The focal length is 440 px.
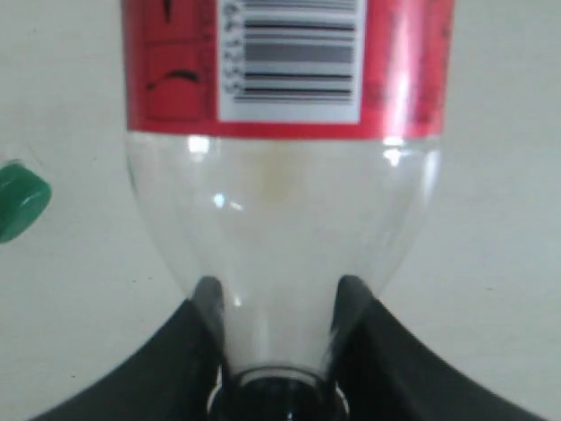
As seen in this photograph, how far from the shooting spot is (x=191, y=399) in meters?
0.085

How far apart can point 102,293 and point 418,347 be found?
19.4 centimetres

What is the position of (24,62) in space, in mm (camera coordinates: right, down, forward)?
(-130, -76, 225)

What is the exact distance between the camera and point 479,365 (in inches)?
10.76

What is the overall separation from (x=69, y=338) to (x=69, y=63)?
0.143m

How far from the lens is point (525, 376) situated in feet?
0.915

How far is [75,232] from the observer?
0.763ft

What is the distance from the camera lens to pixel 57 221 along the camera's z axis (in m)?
0.231

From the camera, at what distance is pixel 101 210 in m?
0.234

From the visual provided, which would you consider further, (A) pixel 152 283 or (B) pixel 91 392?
(A) pixel 152 283

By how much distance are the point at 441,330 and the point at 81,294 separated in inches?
8.07

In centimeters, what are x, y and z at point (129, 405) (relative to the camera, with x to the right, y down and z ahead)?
(-2.2, 2.8, 6.6)

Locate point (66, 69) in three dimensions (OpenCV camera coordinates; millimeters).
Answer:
(-111, -73, 228)

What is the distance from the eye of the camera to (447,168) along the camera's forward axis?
264 mm

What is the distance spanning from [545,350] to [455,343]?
0.200ft

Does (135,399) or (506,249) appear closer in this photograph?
(135,399)

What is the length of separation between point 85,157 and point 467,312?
0.774 feet

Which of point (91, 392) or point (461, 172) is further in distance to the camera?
point (461, 172)

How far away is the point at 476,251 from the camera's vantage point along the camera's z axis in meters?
0.270

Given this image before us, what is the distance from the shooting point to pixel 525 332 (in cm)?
27.8

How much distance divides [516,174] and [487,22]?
0.093 meters
